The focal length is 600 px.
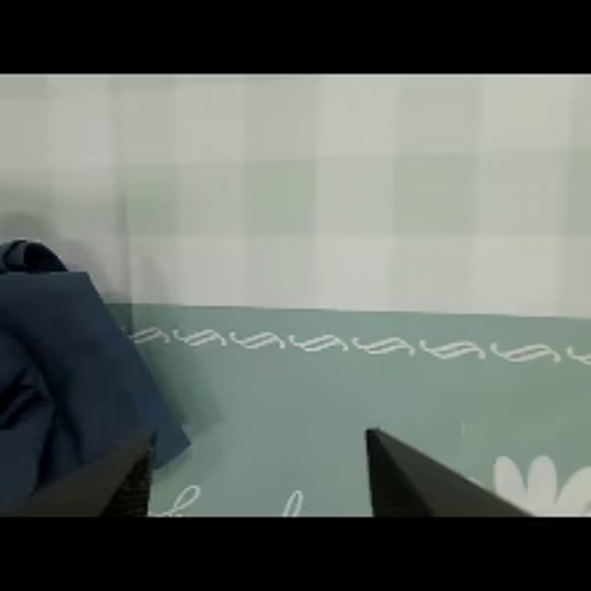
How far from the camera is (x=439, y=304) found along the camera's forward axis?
316mm

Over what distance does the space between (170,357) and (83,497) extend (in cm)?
22.7

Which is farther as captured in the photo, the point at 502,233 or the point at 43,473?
the point at 43,473

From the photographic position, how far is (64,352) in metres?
0.358

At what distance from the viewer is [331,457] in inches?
13.64

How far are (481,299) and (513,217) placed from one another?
0.043 metres

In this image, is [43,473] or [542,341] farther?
[43,473]

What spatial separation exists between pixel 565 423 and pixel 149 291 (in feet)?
0.781

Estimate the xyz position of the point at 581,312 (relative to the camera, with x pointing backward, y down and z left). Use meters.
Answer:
(-0.297, -0.008, -0.159)

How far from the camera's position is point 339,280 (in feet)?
1.078

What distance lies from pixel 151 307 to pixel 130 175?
78 millimetres

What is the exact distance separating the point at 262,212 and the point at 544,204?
0.142 meters

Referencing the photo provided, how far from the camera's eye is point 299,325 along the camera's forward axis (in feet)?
1.113

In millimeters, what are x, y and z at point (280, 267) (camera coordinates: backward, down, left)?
(-337, -34, -14)

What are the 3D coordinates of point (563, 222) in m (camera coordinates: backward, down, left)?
(-0.293, -0.051, -0.148)

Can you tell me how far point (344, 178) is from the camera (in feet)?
1.045

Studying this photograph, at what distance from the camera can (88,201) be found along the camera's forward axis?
1.190 feet

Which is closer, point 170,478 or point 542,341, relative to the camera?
point 542,341

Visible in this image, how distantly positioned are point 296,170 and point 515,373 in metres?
0.156

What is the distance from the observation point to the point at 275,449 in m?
0.356

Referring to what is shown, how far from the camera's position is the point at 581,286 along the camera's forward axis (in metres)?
0.295
